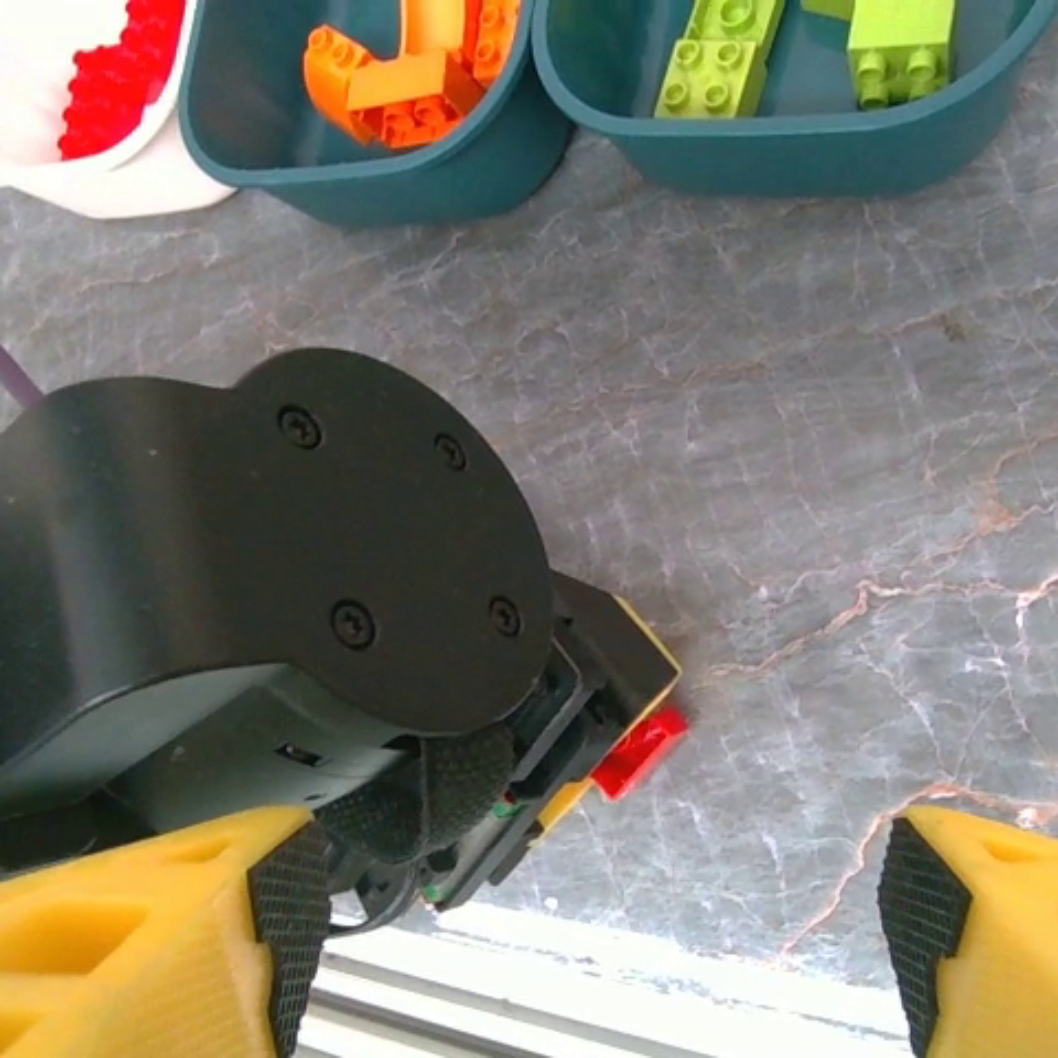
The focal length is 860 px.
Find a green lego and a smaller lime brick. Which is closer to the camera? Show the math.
Green lego: pixel (902, 38), depth ≈ 27.5 cm
Smaller lime brick: pixel (715, 78), depth ≈ 31.0 cm
Compare the depths: 27.5 < 31.0
Answer: green lego
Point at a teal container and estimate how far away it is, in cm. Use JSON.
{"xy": [602, 49], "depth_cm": 31.2}
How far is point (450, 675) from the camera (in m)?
0.11
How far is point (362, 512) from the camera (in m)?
0.11
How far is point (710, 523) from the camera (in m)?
0.31
